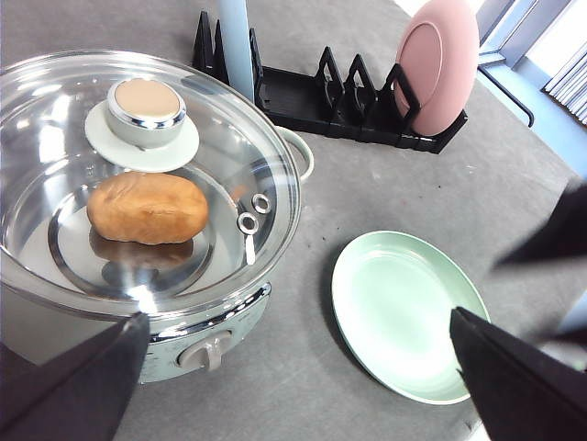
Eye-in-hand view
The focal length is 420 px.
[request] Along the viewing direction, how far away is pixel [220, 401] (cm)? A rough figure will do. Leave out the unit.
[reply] 36
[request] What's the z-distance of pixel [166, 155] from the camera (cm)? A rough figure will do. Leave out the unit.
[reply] 27
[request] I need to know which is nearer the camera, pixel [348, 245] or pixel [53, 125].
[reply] pixel [53, 125]
